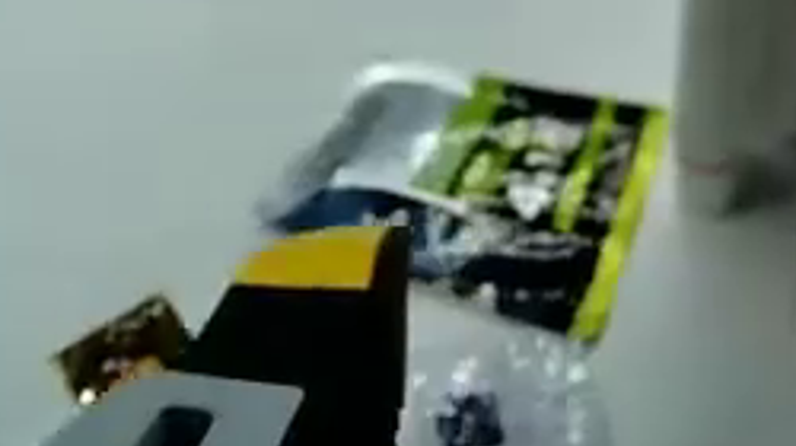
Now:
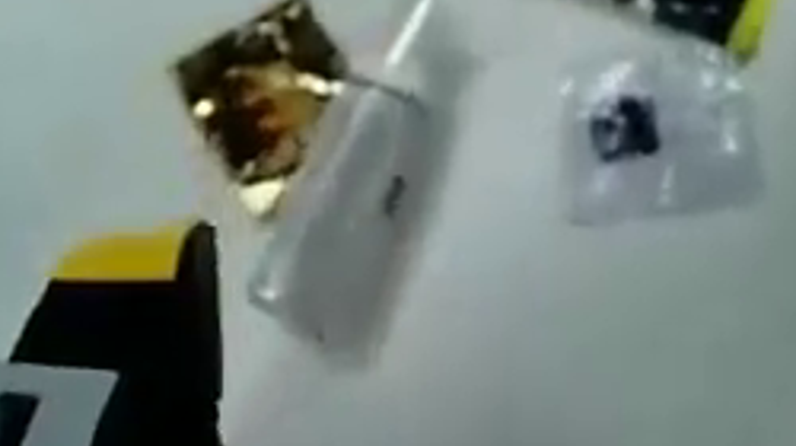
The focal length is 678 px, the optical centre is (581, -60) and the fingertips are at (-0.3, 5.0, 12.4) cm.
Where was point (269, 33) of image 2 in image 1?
[135, 330]
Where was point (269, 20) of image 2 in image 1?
[135, 317]
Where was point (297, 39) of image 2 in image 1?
[161, 337]
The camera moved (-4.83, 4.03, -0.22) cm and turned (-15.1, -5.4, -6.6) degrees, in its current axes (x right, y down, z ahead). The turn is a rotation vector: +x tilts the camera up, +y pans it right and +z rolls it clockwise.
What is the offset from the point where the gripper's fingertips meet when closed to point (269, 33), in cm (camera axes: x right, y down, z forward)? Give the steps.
In image 1: (135, 330)
Lens distortion: too large to triangulate
Depth by eye ~ 22.9 cm
Right of the camera ~ -11.5 cm
Down from the camera ~ 3.4 cm
Offset = (right, down, depth) - fingertips = (-11.5, 3.4, 22.9) - (-0.3, 5.0, 12.4) = (-11.2, -1.6, 10.5) cm
Would the fingertips close on that exact spot? no
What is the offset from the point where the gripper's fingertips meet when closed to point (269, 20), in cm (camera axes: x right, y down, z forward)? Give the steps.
In image 1: (135, 317)
Lens distortion: too large to triangulate
Depth by eye ~ 23.1 cm
Right of the camera ~ -11.6 cm
Down from the camera ~ 3.0 cm
Offset = (right, down, depth) - fingertips = (-11.6, 3.0, 23.1) - (-0.3, 5.0, 12.4) = (-11.3, -2.0, 10.7) cm
Would the fingertips close on that exact spot? no
